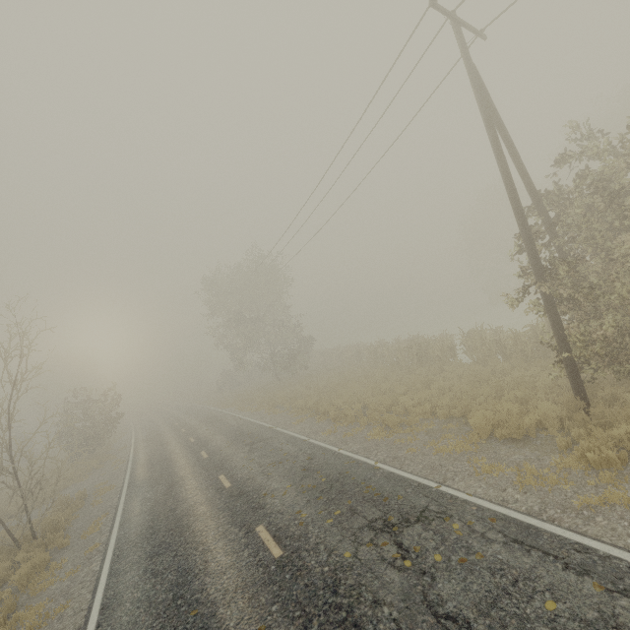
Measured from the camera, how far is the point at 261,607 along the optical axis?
17.7 ft

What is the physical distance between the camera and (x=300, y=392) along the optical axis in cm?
2355

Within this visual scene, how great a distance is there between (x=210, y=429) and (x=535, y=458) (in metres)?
19.2

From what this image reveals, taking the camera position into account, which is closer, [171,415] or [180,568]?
[180,568]

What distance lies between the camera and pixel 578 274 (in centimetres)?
919

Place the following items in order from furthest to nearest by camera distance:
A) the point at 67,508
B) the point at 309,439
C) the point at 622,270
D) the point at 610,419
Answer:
1. the point at 67,508
2. the point at 309,439
3. the point at 622,270
4. the point at 610,419

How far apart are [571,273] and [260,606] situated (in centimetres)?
1053

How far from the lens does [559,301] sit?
9.23 meters

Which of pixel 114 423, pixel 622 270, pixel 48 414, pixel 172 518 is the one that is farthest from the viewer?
pixel 48 414

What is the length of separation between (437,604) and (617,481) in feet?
14.2

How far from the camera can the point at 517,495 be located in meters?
6.38

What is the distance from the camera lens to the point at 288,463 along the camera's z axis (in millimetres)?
11312

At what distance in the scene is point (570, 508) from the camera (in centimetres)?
566

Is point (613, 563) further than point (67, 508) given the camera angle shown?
No

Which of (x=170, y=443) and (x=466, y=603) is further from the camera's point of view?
(x=170, y=443)

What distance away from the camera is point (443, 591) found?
4629mm

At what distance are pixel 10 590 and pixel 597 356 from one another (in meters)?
18.3

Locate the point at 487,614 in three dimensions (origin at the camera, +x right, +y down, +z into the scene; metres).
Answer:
(2.26, 3.91, 4.11)

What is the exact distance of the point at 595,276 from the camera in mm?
9273

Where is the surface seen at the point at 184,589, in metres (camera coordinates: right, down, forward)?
(-2.71, 5.69, 6.54)

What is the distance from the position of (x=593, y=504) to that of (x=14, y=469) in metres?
17.7
